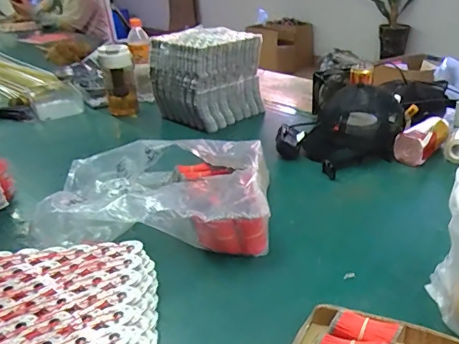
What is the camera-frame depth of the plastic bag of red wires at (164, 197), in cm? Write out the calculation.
Opposite edges: (36, 205), (270, 212)
Physical size across the line of sight ~ 39.8 cm
Size in pixels = sqrt((270 - 36)**2 + (212 - 205)**2) = 234 px
Focal length ~ 430 px
Distance = focal length * physical size / size in pixels = 430 * 39.8 / 234 = 73.1 cm
